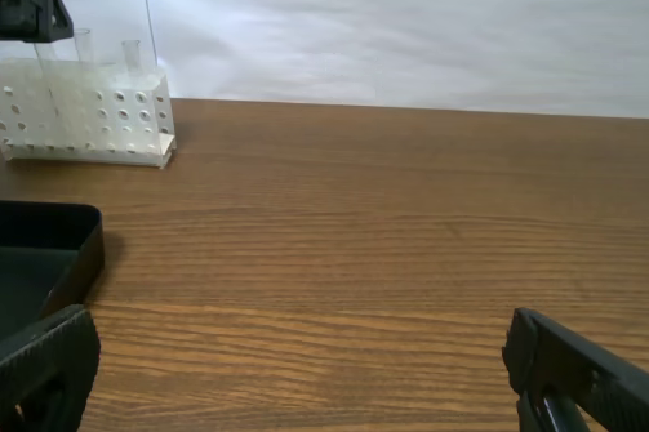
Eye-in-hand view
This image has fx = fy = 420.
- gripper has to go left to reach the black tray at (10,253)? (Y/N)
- Y.
